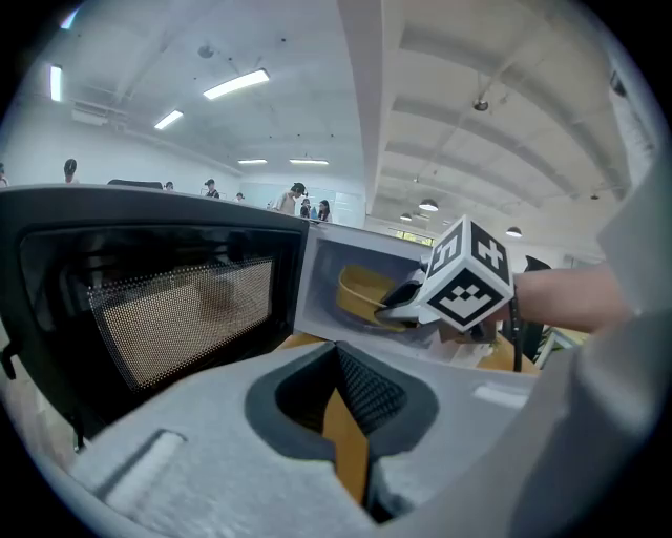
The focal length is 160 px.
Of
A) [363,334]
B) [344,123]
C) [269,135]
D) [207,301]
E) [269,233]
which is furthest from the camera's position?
[269,135]

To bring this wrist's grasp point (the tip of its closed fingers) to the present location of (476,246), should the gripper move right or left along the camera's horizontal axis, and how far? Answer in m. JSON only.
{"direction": "right", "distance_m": 0.113}

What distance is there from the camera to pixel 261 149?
5009 millimetres

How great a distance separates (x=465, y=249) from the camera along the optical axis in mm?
107

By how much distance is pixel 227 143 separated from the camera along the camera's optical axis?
425.6 centimetres

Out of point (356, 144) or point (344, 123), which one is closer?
point (344, 123)

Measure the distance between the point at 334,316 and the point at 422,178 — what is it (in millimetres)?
5895

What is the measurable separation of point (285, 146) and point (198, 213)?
6439mm

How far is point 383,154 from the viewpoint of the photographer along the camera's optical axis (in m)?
4.00

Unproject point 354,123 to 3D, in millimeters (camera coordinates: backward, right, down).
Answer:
(-3140, 468, -3455)

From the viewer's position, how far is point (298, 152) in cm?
487.6

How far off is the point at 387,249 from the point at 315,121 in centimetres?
476.1

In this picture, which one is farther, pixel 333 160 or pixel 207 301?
pixel 333 160

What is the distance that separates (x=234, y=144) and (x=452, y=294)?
7419mm

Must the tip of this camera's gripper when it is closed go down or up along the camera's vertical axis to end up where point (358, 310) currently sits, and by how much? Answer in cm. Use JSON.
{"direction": "down", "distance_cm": 2.8}

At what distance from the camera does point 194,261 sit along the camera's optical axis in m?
0.12

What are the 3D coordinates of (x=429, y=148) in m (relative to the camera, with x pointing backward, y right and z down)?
(-3.224, 2.447, -2.991)

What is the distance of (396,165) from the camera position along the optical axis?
4.37 metres

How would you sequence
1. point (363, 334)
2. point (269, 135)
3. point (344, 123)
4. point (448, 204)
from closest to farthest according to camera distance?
1. point (363, 334)
2. point (344, 123)
3. point (269, 135)
4. point (448, 204)

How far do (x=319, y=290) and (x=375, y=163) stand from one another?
2577 millimetres

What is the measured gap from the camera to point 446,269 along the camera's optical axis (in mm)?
123

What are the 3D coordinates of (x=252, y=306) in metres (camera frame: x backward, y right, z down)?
(-0.215, -0.122, 0.062)

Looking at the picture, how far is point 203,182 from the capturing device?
409.5 cm

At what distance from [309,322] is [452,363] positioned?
1.090ft

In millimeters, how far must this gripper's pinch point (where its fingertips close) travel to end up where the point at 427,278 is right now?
105

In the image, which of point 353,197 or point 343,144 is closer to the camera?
point 343,144

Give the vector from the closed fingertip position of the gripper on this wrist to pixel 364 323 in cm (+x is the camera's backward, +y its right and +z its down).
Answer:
(-22.2, 5.6, 7.5)
